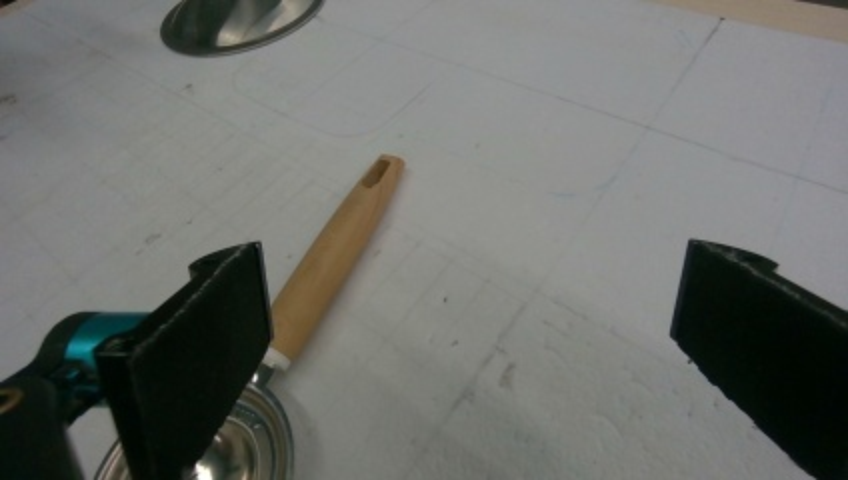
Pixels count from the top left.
1. Do you know how wide the handle is? I need it in centimetres.
2.1 cm
2. Checking: how far is the handle from my camera right now? I need it in centimetres.
19.2 cm
